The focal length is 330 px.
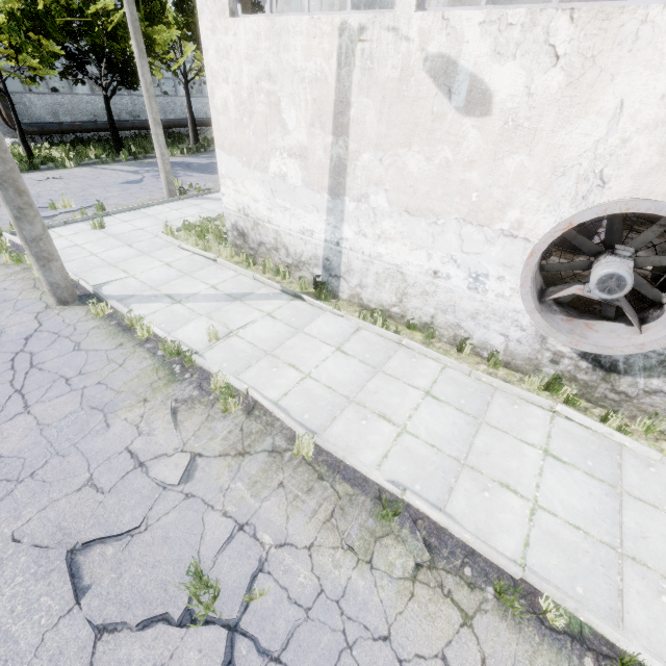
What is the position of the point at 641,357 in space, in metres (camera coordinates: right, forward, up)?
(4.98, 5.38, -0.40)

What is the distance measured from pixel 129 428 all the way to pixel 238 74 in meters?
7.51

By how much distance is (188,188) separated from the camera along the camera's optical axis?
15.7m

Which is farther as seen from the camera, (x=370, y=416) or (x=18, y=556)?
(x=370, y=416)

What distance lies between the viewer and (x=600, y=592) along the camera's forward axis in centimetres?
380

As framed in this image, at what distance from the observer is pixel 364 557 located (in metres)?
3.93

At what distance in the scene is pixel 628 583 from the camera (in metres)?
3.89

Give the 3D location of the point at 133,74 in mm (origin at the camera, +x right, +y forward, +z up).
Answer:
(-11221, 18750, 14561)

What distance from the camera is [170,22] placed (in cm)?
1873

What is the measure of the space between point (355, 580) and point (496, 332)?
4979 mm

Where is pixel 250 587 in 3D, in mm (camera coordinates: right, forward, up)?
(-902, 3631, -2774)

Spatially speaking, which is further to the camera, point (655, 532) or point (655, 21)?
point (655, 532)

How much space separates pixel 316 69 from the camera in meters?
6.25

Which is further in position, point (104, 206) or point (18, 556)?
point (104, 206)

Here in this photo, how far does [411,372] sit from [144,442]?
4.72 meters

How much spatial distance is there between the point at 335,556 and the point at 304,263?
6.62 metres

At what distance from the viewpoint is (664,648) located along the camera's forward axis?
3.44m

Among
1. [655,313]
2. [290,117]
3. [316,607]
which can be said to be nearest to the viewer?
[316,607]

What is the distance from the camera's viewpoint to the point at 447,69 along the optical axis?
5.11 meters

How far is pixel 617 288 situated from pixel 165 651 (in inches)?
265

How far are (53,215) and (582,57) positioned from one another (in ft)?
50.1

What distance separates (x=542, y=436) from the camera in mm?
5504

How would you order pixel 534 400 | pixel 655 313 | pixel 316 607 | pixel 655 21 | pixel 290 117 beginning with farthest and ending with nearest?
1. pixel 290 117
2. pixel 534 400
3. pixel 655 313
4. pixel 655 21
5. pixel 316 607
